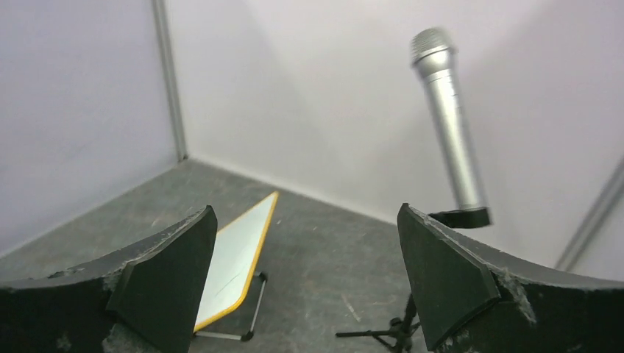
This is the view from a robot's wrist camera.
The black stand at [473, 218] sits 26.5 cm from the gripper's fingertips.
